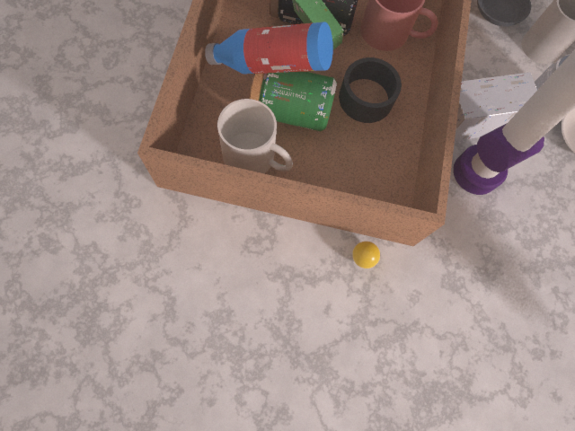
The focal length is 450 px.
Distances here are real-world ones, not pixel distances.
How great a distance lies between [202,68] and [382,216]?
390mm

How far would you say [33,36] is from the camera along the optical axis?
29.71 inches

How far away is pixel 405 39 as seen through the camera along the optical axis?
0.782 meters

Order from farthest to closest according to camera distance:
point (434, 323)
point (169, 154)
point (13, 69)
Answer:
point (13, 69), point (434, 323), point (169, 154)

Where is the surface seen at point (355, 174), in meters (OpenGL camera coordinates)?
(0.107, 0.064, -0.713)

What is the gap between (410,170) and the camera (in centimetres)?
72.1

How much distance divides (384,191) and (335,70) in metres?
0.229

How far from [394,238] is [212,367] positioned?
0.318 m

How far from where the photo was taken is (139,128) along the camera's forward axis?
71.6 centimetres

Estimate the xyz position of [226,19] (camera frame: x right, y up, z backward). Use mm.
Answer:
(-105, 341, -786)

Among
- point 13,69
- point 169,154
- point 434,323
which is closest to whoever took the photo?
point 169,154

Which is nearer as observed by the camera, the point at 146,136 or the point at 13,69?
the point at 146,136

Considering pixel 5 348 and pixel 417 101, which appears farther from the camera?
pixel 417 101

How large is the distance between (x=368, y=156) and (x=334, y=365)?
0.324 meters

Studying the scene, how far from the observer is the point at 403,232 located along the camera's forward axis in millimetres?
634

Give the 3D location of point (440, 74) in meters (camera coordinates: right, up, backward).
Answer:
(0.243, 0.224, -0.716)

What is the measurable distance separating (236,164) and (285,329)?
246 millimetres

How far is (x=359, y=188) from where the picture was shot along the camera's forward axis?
2.317 feet

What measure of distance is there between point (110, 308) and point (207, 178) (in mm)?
229

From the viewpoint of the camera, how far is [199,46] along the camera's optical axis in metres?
0.700

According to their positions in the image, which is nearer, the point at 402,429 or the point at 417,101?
the point at 402,429

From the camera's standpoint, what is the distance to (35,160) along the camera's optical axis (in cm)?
68.9

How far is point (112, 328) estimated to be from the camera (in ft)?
2.045
